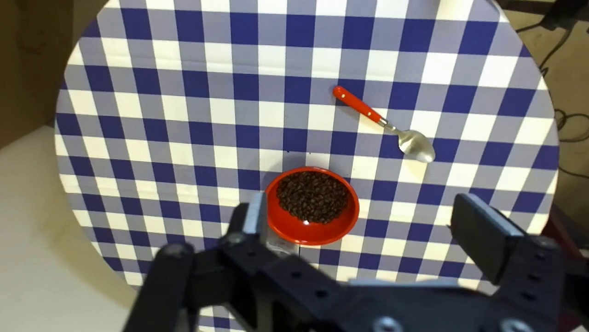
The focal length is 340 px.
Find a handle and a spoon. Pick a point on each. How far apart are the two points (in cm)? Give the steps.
Handle: pixel (342, 93), depth ≈ 51.4 cm
Spoon: pixel (416, 146), depth ≈ 54.6 cm
Gap in the image plane ≈ 14.7 cm
Depth gap = 54.6 - 51.4 = 3.2 cm
Total distance = sqrt(gap in the image plane^2 + depth gap^2) = sqrt(14.7^2 + 3.2^2) = 15.0 cm
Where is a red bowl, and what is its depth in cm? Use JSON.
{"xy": [314, 234], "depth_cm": 62.0}
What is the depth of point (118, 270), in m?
0.79
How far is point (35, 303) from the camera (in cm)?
87.4
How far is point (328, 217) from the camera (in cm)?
62.3
